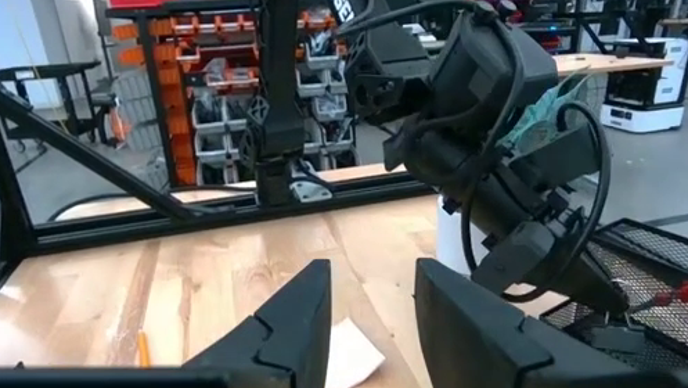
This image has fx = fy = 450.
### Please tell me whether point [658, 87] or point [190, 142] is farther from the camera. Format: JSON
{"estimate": "point [658, 87]"}

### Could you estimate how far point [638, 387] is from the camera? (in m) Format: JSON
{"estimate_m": 0.04}

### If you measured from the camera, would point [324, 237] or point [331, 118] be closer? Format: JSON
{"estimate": "point [324, 237]"}

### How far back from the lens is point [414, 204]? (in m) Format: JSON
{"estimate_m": 0.70}

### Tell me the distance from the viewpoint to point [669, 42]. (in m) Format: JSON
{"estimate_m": 3.56}

